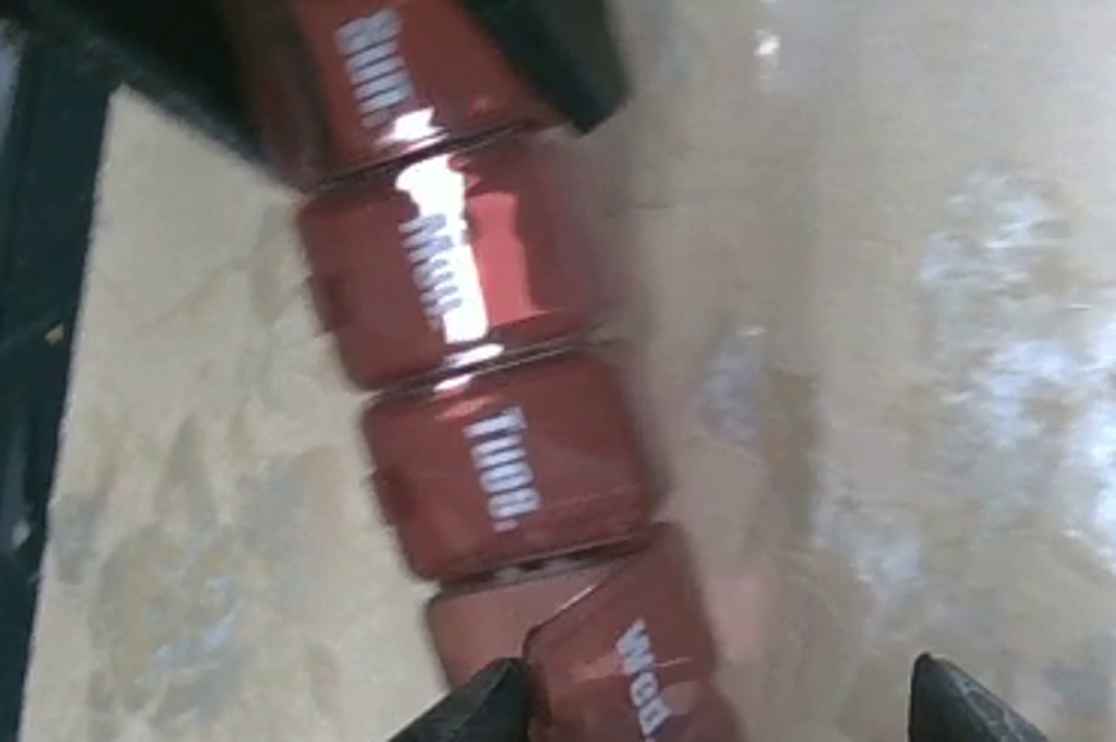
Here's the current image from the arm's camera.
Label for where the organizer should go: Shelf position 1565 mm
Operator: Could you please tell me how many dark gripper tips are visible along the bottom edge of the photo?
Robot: Two
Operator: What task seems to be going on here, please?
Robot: The gripper seems to be opening or closing a lid on a weekly pill organizer.
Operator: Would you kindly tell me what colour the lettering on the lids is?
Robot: White or pale grey
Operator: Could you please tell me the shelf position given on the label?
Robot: 1565 mm
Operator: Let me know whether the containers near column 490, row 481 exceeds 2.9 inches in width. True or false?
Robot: false
